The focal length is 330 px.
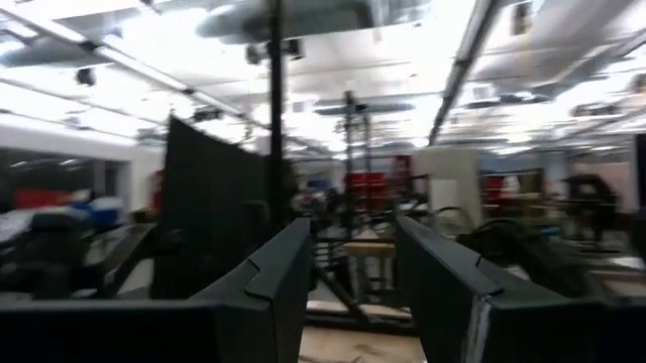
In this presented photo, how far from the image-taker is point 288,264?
0.073 m

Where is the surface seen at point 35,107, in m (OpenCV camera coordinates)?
(-4.009, -1.009, 4.573)

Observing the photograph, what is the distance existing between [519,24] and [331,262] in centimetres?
330.8

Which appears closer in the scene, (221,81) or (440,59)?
(440,59)

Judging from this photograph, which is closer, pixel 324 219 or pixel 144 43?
pixel 324 219

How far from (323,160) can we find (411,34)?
243.6cm

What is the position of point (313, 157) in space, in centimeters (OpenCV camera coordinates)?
(-13.9, -36.2, 553.1)

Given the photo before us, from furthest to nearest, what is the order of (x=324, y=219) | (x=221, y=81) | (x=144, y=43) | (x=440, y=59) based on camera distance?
(x=221, y=81), (x=440, y=59), (x=144, y=43), (x=324, y=219)

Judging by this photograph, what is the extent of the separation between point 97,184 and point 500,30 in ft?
19.446

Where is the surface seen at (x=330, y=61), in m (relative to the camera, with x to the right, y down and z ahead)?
(0.120, -1.600, 4.440)

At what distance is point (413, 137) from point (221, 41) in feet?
11.296

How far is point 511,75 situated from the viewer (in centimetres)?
464.8

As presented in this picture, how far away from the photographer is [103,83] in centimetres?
461.2

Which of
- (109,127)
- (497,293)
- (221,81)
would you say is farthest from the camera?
(109,127)

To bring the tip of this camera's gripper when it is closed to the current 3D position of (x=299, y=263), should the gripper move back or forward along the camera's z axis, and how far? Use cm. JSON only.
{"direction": "back", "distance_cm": 2.7}

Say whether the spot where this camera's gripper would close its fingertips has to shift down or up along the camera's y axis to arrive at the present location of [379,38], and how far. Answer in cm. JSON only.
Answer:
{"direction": "up", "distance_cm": 171.3}

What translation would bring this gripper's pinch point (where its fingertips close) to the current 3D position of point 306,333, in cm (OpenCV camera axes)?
(-4.7, 34.2, 65.9)

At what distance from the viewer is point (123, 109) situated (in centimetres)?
515.4

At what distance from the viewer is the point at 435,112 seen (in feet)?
17.859

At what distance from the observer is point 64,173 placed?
4.746 metres

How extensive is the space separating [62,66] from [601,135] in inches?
301.58

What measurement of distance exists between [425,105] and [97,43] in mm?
4606

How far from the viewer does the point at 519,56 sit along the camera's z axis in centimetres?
420.9

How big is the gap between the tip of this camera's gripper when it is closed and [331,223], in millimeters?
3189

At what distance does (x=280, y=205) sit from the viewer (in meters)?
0.863

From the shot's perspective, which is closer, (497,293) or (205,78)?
(497,293)

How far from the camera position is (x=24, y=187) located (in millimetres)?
4403
